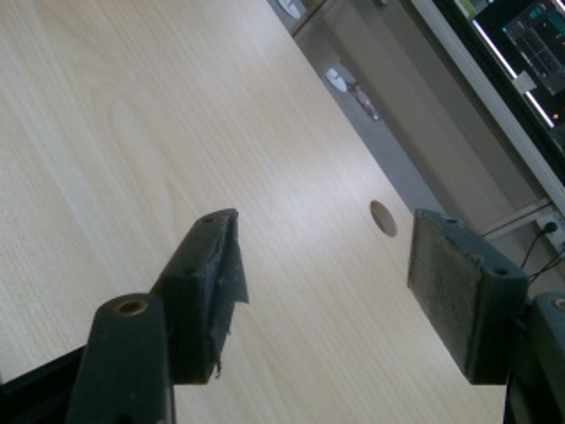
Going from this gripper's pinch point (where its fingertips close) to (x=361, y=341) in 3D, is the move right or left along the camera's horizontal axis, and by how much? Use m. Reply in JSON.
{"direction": "right", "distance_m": 0.055}

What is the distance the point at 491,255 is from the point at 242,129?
300 mm

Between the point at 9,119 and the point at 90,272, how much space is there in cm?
9.6

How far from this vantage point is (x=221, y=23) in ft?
1.388

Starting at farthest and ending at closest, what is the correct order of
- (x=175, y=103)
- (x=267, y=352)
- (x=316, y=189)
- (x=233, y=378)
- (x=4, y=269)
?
(x=316, y=189)
(x=175, y=103)
(x=267, y=352)
(x=233, y=378)
(x=4, y=269)

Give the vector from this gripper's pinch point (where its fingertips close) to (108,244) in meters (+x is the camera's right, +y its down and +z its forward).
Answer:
(-0.107, 0.012, 0.101)

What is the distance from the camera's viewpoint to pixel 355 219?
415 millimetres

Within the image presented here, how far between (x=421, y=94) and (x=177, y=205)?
1682 mm

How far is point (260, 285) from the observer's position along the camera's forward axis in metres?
0.274

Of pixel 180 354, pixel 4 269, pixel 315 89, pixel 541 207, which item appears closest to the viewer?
pixel 180 354

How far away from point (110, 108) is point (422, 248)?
0.237m

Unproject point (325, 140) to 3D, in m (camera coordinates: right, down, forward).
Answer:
(0.052, -0.086, 0.459)

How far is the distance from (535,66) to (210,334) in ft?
4.816

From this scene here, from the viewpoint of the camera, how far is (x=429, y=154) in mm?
1747

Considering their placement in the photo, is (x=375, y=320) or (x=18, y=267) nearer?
(x=18, y=267)

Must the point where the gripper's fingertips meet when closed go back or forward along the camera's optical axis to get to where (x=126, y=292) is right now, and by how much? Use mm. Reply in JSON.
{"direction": "forward", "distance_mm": 94}

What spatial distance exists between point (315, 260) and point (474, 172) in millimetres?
1572

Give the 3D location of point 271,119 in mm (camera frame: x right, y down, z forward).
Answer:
(-12, -96, 396)

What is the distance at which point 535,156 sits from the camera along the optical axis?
1235 mm

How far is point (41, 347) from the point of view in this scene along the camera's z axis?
0.169 metres

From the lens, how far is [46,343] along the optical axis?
170 millimetres

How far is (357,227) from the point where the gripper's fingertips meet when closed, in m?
0.308

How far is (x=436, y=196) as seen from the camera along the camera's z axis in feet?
5.843

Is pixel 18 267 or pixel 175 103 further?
pixel 175 103

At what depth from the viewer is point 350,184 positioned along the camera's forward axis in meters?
0.448

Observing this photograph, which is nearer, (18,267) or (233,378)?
(18,267)

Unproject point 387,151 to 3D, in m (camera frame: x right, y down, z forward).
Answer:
(0.682, -0.395, 2.477)
